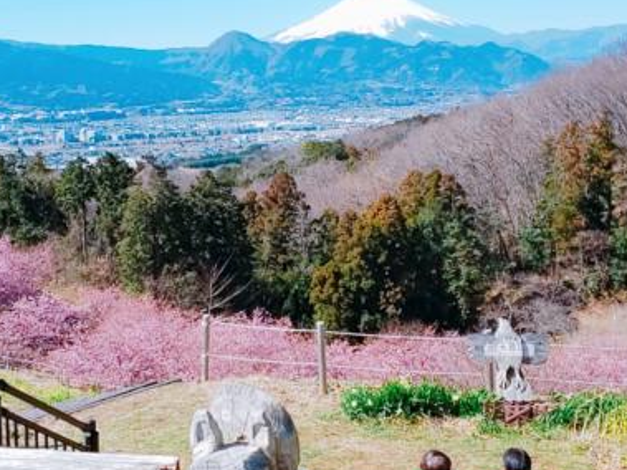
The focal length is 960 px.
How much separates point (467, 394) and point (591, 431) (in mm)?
1470

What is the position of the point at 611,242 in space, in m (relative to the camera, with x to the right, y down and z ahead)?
(9.61, 0.23, 31.22)

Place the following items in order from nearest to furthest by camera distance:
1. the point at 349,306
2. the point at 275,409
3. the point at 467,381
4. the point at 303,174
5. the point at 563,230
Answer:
the point at 275,409 < the point at 467,381 < the point at 349,306 < the point at 563,230 < the point at 303,174

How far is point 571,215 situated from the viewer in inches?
1244

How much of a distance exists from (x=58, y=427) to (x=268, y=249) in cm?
1829

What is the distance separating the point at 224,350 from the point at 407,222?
30.2 feet

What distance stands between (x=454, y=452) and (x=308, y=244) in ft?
64.0

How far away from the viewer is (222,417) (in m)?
2.27

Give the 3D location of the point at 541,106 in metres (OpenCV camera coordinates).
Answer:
(11.52, -6.49, 48.53)

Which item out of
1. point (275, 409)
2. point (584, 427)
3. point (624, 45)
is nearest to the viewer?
point (275, 409)

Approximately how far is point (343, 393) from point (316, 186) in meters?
34.2

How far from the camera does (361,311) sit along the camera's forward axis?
2617cm

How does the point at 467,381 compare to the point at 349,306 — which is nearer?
the point at 467,381

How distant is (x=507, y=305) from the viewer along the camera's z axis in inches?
1228

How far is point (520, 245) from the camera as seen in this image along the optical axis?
34.2 metres

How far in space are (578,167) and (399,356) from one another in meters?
15.2

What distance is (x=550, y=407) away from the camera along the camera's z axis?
35.6ft

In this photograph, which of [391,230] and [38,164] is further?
[38,164]

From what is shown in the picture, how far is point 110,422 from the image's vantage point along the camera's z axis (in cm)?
1187

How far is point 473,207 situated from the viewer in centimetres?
3648

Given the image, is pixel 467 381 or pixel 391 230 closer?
pixel 467 381

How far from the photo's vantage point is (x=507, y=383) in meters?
10.8

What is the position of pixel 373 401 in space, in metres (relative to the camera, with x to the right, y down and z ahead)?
(0.68, 1.90, 11.06)
